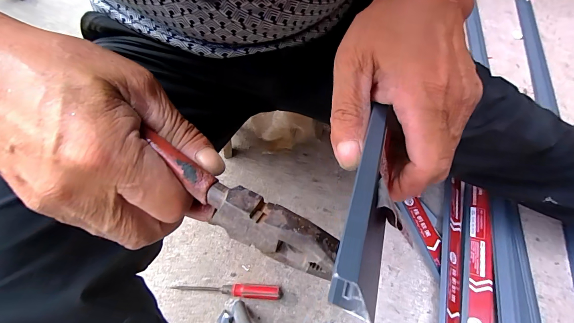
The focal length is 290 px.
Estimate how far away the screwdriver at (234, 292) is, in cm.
54.2
